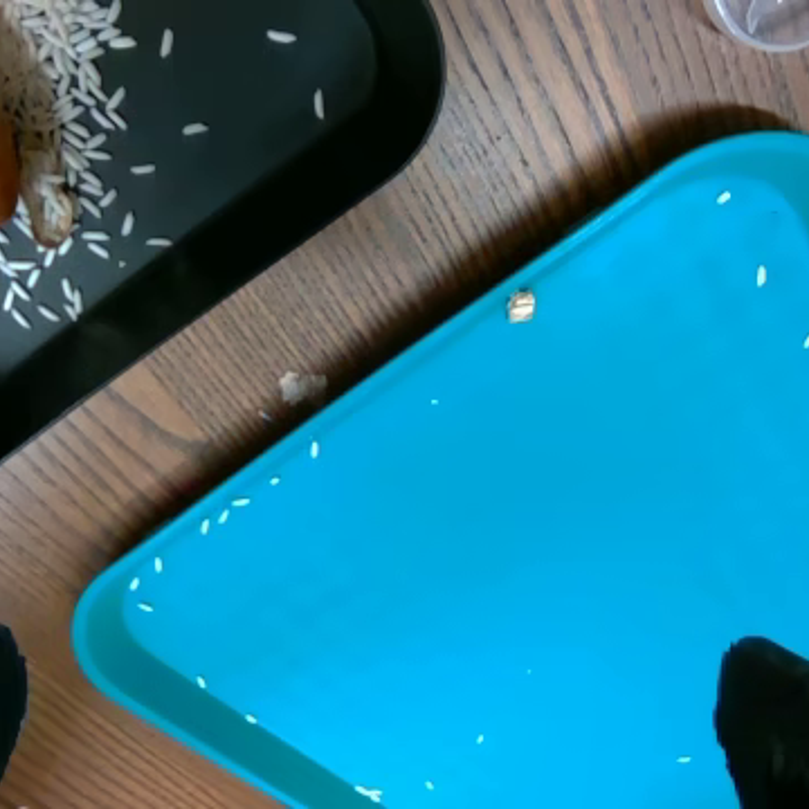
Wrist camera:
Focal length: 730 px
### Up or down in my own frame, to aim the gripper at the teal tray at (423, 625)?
Move the gripper down.

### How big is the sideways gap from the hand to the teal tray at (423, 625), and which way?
About 20 mm to the right, I think.

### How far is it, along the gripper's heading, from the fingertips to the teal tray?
Estimated 151 mm.

